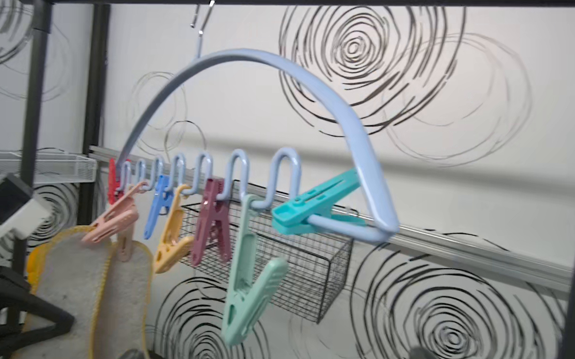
Which of these two is further from the camera: pixel (436, 8), pixel (367, 275)?
pixel (367, 275)
Which of these two is further from the camera: pixel (157, 81), pixel (40, 210)?
pixel (157, 81)
Which of these two is further from the camera: pixel (135, 260), pixel (448, 135)?
pixel (448, 135)
How much distance separates the camera from pixel (504, 83) (mm)? No need to be exact.
485
Report the point-to-point distance between pixel (367, 275) and pixel (157, 81). (in mm) No need to be exact.
628
